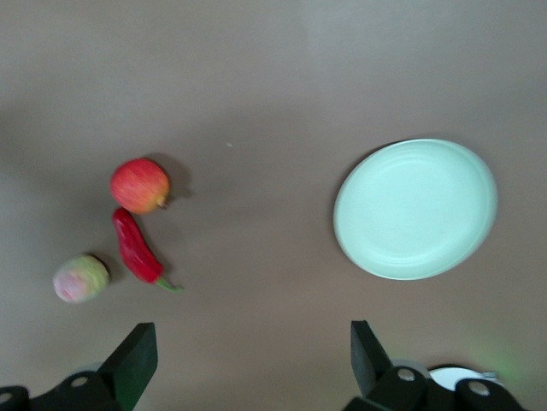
If I'm looking through this camera, how far away is the point at (532, 299)? [centimetres] Format: JSON
=> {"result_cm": 55.4}
Compare the depth of the point at (504, 339) and the point at (69, 38). Which is farther? Format: JSON
=> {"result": "point at (504, 339)"}
Quick check: how far is the point at (149, 334) from the point at (38, 169)? [centimetres] Format: JSON
=> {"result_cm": 51.3}
Which is closer: the point at (38, 169), the point at (149, 334)? Format: JSON
=> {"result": "point at (149, 334)"}
Guess how far the point at (222, 300) is from the lens. [centimetres] Format: JSON
=> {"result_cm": 59.8}
